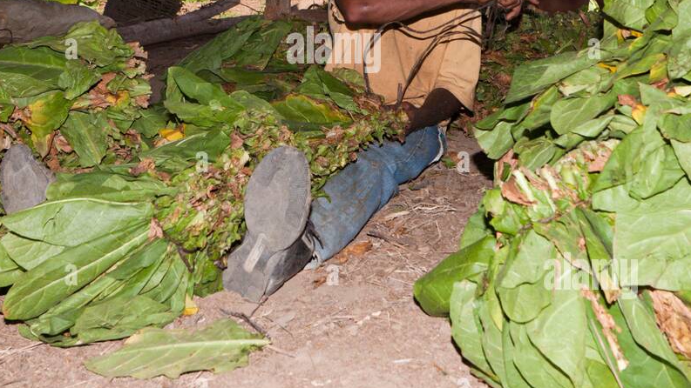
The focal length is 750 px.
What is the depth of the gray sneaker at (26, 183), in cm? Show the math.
Opposite edges: (17, 143), (17, 212)
True size across the line of sight ≈ 26.1 cm
Apparent size = 212 − 143 = 69 px
Depth = focal length × true size ÷ apparent size = 750 × 26.1 ÷ 69 = 283.7 cm
